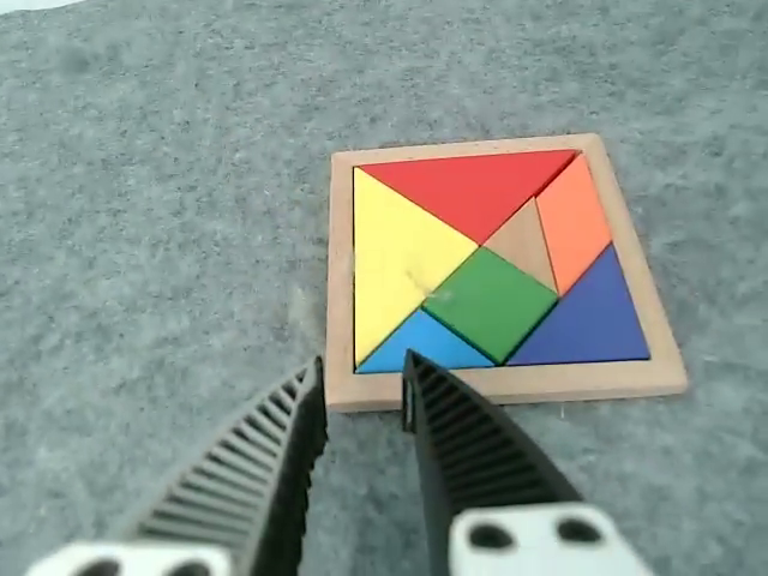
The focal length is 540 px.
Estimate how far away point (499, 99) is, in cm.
27.4
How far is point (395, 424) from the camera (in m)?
0.186
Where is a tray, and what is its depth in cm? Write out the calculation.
Location: (342, 264)
Endpoints: (328, 282), (646, 263)
Size in pixels = sqrt((646 - 328)^2 + (282 - 263)^2) = 319 px
Actual size ≈ 12.1 cm
Distance = focal length * actual size / size in pixels = 540 * 12.1 / 319 = 20.5 cm
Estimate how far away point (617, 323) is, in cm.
19.2
